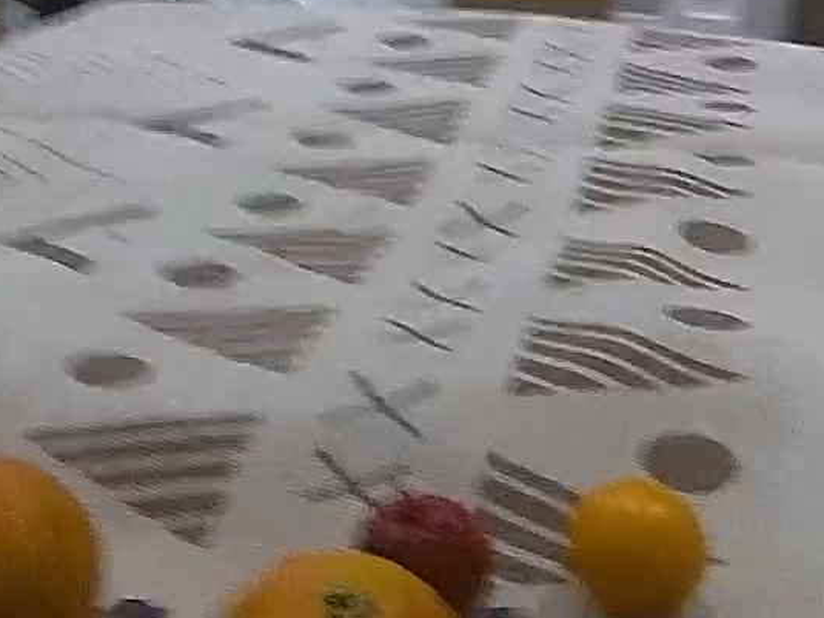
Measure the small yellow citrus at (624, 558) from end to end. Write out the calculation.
True span: about 2.2 cm
Edge pixels: (590, 593), (684, 499)
Apparent span = sqrt((684 - 590)^2 + (593 - 499)^2) = 133 px
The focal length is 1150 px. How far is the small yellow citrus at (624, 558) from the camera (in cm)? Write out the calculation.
Distance = focal length * true span / apparent span = 1150 * 2.2 / 133 = 19.0 cm
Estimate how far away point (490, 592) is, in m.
0.20
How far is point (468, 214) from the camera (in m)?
0.31
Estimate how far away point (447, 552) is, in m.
0.19
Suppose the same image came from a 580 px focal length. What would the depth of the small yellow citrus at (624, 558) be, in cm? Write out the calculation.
Distance = focal length * true span / apparent span = 580 * 2.2 / 133 = 9.6 cm
